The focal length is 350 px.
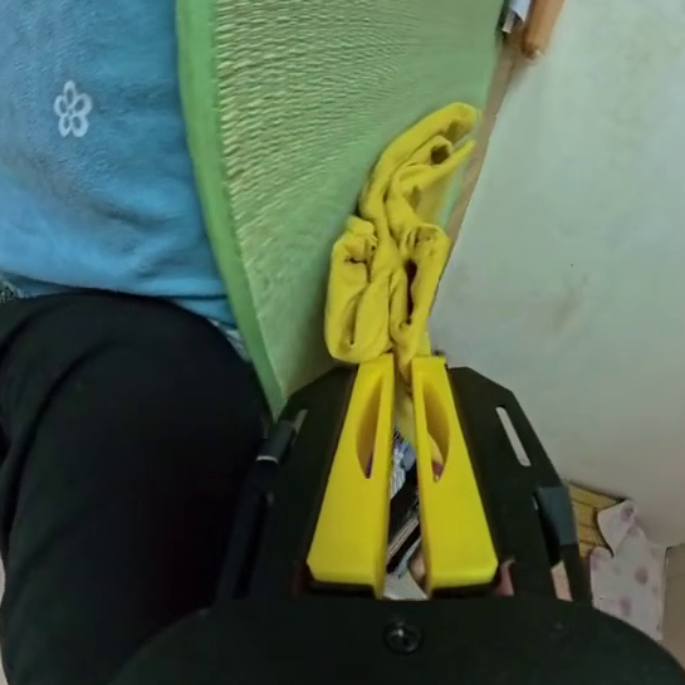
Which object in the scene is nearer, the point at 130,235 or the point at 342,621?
the point at 342,621

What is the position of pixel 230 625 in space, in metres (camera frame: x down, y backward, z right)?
(0.047, -0.047, -0.021)

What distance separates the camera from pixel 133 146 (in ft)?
0.62

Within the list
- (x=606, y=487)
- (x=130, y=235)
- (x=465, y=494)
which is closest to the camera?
(x=465, y=494)

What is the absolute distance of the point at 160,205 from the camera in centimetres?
22.3

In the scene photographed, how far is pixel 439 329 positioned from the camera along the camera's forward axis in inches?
60.00

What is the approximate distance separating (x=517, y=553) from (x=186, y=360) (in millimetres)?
271

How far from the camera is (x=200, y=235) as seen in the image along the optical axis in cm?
24.2

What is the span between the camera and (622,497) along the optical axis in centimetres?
165.0

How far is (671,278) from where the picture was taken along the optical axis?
35.21 inches

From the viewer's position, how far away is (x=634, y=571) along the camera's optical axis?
135.2cm

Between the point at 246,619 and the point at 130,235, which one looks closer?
the point at 246,619

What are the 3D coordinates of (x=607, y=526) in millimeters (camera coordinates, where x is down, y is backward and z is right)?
(1100, -1552, 1564)

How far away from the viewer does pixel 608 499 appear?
1707mm

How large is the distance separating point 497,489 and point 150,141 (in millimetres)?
255

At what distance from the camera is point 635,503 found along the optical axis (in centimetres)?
160.3

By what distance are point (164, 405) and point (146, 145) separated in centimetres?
17.2

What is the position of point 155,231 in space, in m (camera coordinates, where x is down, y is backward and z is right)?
(-0.081, -0.238, -0.138)

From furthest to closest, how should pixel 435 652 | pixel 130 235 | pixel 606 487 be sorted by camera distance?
1. pixel 606 487
2. pixel 130 235
3. pixel 435 652

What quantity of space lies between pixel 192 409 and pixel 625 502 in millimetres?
2515

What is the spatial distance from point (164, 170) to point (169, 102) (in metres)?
0.05

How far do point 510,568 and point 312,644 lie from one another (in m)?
0.04

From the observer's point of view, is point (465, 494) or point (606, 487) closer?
point (465, 494)
